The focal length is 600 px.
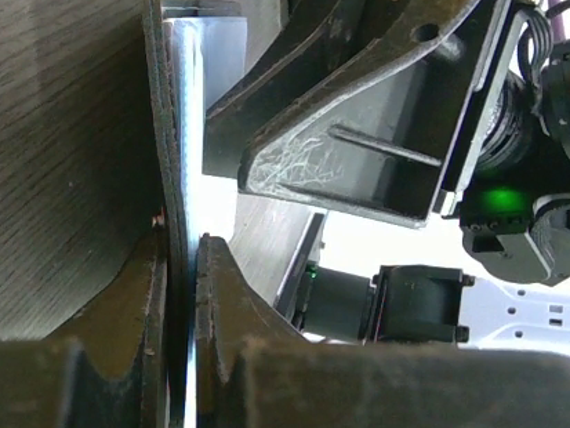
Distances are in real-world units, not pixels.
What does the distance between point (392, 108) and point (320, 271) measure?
1.222 feet

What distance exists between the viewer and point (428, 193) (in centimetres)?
20.9

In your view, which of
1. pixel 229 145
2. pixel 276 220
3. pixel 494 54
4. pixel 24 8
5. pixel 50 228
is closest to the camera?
pixel 24 8

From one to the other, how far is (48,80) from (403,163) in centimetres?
12.6

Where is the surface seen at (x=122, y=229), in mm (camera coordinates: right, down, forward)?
(-51, 5, 183)

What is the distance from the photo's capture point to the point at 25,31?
116mm

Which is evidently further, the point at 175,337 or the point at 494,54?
the point at 494,54

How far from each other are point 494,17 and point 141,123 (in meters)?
0.120

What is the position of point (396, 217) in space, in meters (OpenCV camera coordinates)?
(0.035, 0.001, 0.205)

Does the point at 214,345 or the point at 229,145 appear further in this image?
the point at 229,145

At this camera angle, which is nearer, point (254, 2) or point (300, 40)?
point (300, 40)

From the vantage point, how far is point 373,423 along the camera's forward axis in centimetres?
3.3

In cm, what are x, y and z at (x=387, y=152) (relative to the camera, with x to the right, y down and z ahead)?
(3.2, -2.0, 20.1)

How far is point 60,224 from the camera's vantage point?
14.7 centimetres

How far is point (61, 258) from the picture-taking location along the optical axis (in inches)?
5.91

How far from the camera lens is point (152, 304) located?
9.8 centimetres

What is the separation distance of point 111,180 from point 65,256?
0.092 ft

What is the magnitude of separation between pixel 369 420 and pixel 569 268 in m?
0.342

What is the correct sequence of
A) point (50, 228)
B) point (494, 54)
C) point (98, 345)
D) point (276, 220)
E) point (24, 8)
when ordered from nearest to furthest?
1. point (98, 345)
2. point (24, 8)
3. point (50, 228)
4. point (494, 54)
5. point (276, 220)

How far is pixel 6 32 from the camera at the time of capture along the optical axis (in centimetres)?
11.0

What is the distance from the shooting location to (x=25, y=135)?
0.406ft

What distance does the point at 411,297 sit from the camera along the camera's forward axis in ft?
1.732

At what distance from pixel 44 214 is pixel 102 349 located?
2.92 inches
